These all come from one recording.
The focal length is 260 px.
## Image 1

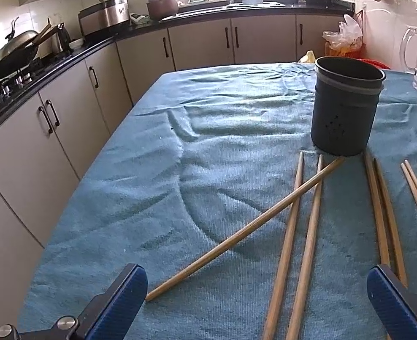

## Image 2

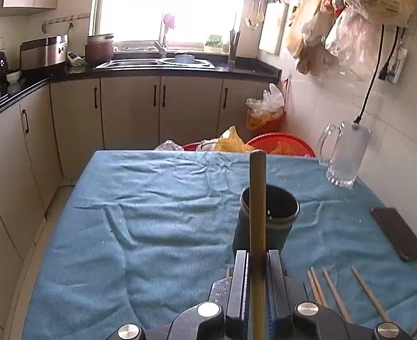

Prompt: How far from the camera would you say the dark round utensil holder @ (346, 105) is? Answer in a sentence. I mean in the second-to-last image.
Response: Judging by eye, the dark round utensil holder @ (346, 105) is 23.9cm from the camera.

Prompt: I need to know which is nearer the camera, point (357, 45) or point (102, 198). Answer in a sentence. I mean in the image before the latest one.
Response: Looking at point (357, 45) and point (102, 198), the camera sits closer to point (102, 198).

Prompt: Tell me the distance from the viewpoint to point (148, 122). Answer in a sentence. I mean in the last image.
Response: In camera coordinates, point (148, 122) has a depth of 157.1cm.

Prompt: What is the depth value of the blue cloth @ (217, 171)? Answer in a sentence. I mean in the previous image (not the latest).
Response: Measured from the camera, the blue cloth @ (217, 171) is 29.4cm away.

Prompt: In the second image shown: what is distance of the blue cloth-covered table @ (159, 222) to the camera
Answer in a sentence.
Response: The z-distance from the camera to the blue cloth-covered table @ (159, 222) is 43.3cm.

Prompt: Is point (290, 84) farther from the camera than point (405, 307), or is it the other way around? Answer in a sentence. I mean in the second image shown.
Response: As for point (290, 84) and point (405, 307), the farther away is point (290, 84).

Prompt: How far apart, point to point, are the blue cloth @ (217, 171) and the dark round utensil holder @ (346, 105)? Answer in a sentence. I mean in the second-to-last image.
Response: A string stretched from the blue cloth @ (217, 171) to the dark round utensil holder @ (346, 105) would measure 15.9cm.

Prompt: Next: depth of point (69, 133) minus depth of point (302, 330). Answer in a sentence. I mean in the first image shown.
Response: Point (69, 133) is more remote from the camera than point (302, 330) by 94.0cm.

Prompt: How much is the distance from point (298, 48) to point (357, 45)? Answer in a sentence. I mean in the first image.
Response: Going straight from point (298, 48) to point (357, 45) covers 37.3cm.

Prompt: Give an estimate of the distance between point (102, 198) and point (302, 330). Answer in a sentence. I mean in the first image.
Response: Taking depth into account, point (102, 198) and point (302, 330) are 24.9cm apart.

